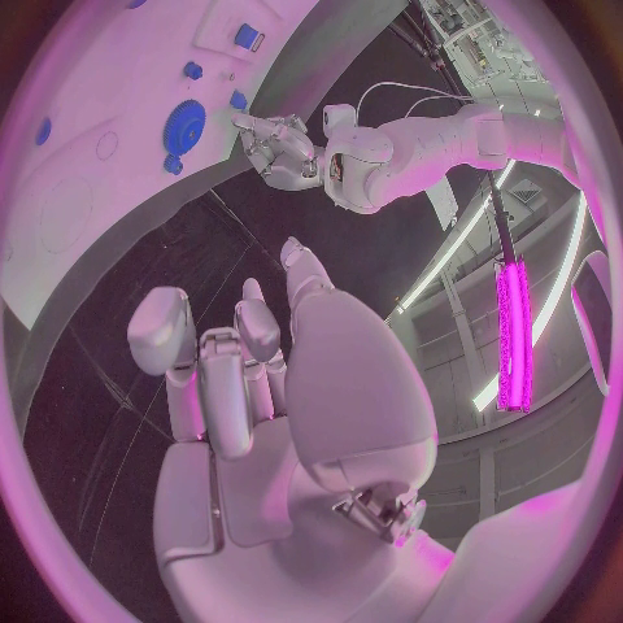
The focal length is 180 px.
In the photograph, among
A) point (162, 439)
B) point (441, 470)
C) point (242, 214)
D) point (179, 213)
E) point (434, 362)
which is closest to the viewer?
point (162, 439)

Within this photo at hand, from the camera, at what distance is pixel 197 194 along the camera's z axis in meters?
0.284

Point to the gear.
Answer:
[186,126]

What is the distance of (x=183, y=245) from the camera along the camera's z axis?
65.0cm

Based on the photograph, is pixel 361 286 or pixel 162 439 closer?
pixel 162 439

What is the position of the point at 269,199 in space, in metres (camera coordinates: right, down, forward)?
(-0.192, -0.467, 0.834)

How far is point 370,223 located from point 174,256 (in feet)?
3.300

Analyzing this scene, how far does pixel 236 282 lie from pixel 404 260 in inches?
39.49

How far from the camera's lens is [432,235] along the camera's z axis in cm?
95.8

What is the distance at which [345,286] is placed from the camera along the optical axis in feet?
3.386

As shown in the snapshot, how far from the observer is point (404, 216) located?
0.908 metres

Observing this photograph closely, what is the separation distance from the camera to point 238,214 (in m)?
0.847

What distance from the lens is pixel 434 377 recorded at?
6.933 feet

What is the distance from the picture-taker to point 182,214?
64.4 cm

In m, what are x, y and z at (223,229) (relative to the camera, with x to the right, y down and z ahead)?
(-0.420, -0.335, 0.802)

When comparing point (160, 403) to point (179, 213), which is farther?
point (179, 213)

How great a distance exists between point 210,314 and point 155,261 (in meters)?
0.310

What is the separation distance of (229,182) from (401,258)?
106.8cm
